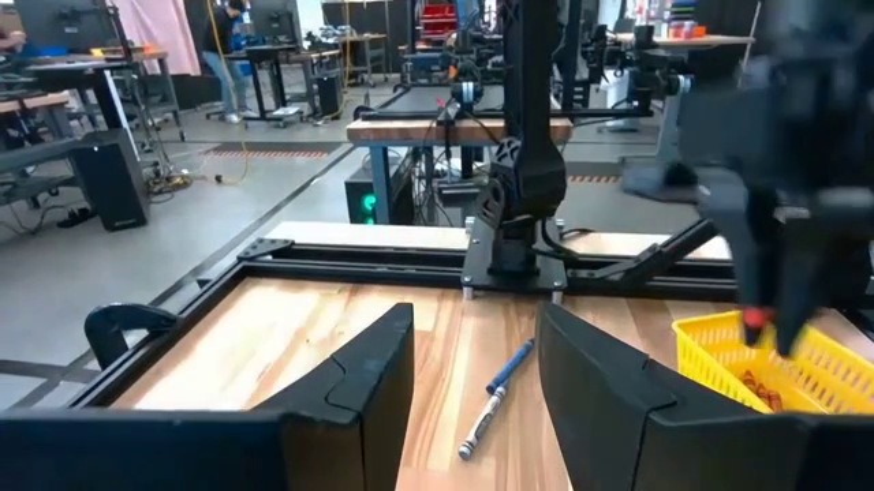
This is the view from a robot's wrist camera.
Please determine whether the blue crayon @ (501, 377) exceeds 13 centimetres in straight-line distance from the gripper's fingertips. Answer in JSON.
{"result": true}

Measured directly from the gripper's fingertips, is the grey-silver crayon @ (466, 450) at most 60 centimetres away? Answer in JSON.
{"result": true}

